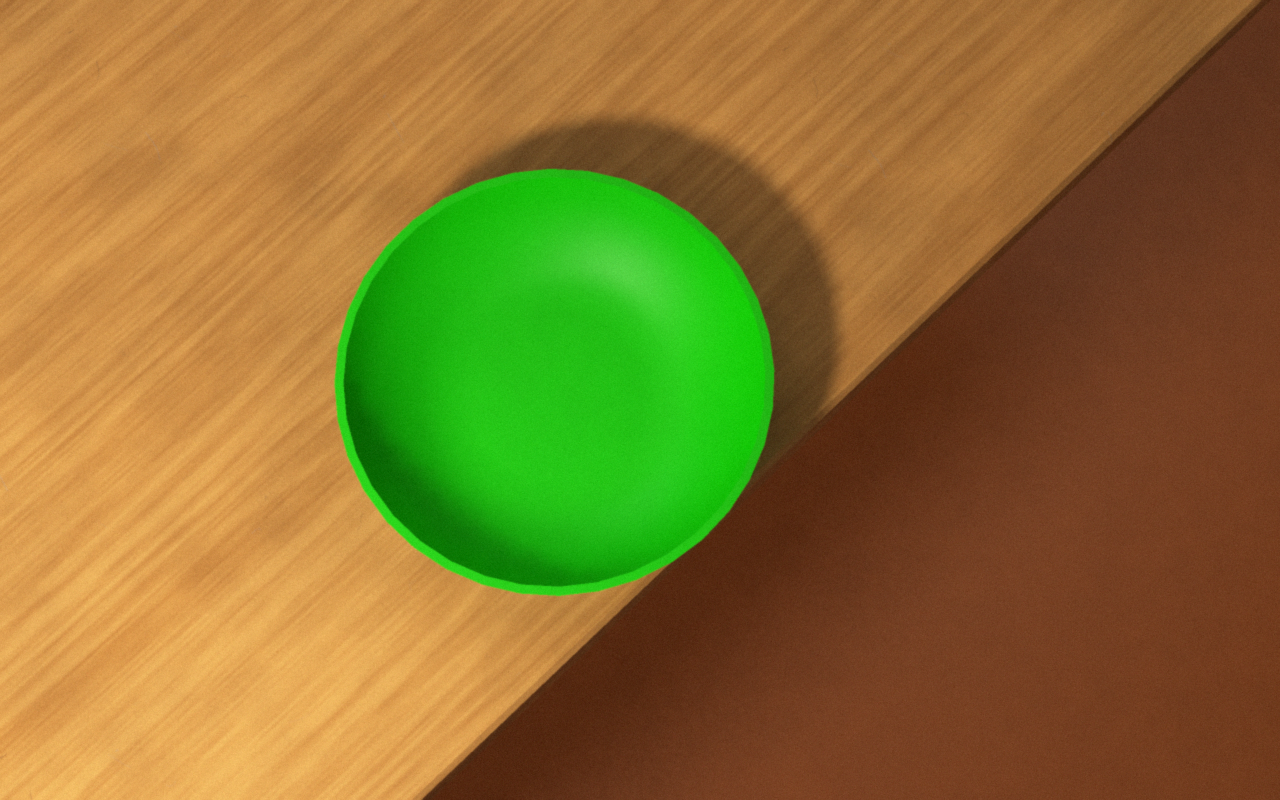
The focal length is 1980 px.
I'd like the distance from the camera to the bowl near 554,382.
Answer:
Its depth is about 687 mm.
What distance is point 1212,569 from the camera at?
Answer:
Estimated at 1518 mm.
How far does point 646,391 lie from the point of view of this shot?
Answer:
687 mm, roughly.
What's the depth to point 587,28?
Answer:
722 mm or so.
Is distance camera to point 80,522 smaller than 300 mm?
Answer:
No.
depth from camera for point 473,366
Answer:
688 mm.
